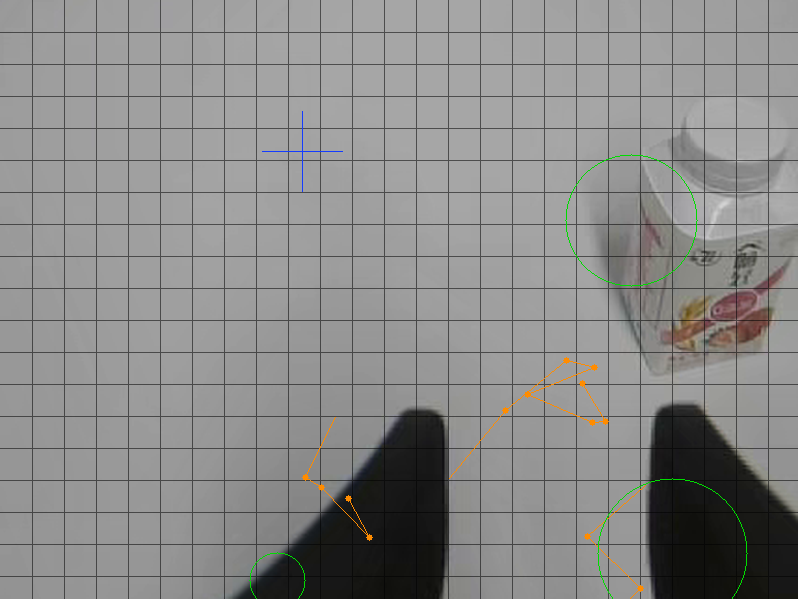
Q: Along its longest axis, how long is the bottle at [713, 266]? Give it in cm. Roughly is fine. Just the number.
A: 12
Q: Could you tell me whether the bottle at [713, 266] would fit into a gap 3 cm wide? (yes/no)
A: no
